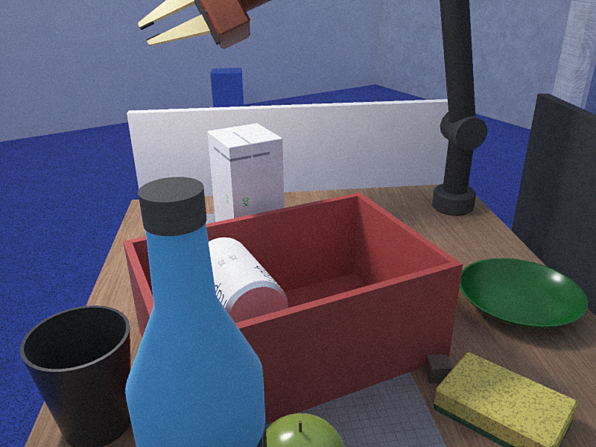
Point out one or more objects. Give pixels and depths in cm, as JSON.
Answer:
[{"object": "bottle", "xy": [190, 337], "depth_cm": 26.3}, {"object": "block", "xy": [437, 367], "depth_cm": 54.4}, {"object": "bowl", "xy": [523, 293], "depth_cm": 69.2}, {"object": "sponge", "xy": [503, 404], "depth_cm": 49.0}]

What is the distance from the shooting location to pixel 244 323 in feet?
1.47

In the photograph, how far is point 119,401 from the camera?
0.48 m

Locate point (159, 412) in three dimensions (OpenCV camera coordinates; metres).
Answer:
(-0.069, 0.095, 0.267)

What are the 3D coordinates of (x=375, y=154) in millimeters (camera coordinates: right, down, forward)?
(162, -145, 1118)

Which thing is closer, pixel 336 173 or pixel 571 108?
pixel 571 108

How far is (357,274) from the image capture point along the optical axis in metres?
0.73

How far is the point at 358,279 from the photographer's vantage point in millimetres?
721

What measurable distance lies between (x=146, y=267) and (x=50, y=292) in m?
1.54

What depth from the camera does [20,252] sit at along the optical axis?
2.20 meters

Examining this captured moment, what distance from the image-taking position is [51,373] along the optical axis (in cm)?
42.6

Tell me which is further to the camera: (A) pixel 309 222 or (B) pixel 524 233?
(B) pixel 524 233

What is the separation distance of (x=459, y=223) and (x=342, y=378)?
44.9 centimetres

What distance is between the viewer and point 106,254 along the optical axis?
2177mm

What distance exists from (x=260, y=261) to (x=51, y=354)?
0.26m

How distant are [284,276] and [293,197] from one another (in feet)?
1.05

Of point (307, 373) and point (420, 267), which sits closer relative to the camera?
point (307, 373)

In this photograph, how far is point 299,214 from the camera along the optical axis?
0.66 meters
